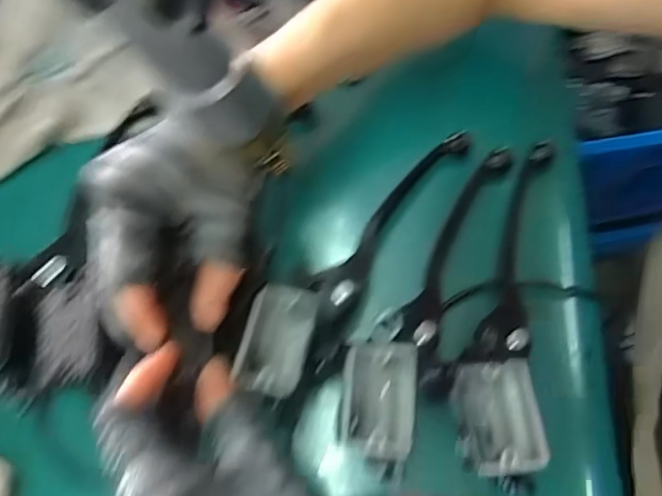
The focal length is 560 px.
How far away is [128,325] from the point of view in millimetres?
282

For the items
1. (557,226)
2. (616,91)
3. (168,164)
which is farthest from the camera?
(616,91)

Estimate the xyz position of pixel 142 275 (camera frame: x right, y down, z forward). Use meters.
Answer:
(-0.092, 0.014, 0.279)

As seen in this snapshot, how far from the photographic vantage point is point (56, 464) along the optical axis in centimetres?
34.8

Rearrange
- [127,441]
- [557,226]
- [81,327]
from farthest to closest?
1. [557,226]
2. [81,327]
3. [127,441]

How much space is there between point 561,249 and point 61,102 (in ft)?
1.22

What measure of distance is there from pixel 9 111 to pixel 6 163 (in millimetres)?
37

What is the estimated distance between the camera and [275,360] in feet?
1.06

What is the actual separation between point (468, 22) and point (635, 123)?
0.42 meters

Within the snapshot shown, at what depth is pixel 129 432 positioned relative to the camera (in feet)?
0.82

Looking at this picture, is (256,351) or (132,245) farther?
(256,351)

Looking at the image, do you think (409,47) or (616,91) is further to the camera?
(616,91)

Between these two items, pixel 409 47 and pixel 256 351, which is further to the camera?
pixel 409 47

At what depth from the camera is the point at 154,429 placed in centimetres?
25.5

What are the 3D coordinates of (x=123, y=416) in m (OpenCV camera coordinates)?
(-0.092, 0.075, 0.254)

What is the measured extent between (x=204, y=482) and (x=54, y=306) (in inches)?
5.45

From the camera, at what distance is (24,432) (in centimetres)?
35.2

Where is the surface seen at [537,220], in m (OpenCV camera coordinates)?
(0.146, -0.020, 0.396)

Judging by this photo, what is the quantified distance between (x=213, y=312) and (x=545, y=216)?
242mm

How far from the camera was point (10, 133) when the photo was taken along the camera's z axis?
1.315 ft

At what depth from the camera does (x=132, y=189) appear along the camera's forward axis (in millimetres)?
262

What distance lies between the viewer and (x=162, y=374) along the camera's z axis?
272 mm

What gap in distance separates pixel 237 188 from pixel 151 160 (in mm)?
44
